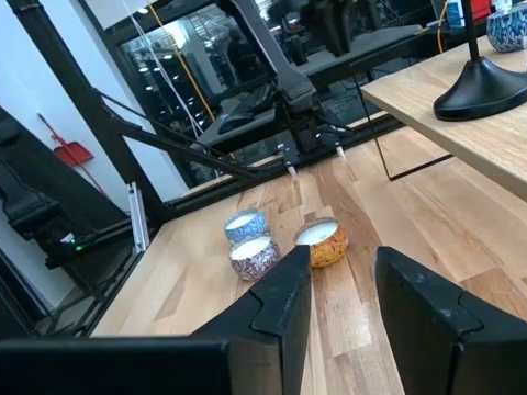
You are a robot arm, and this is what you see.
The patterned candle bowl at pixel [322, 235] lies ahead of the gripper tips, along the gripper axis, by 0.274 meters.
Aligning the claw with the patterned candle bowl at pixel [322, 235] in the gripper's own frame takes 0.004 meters to the left and 0.127 meters down.
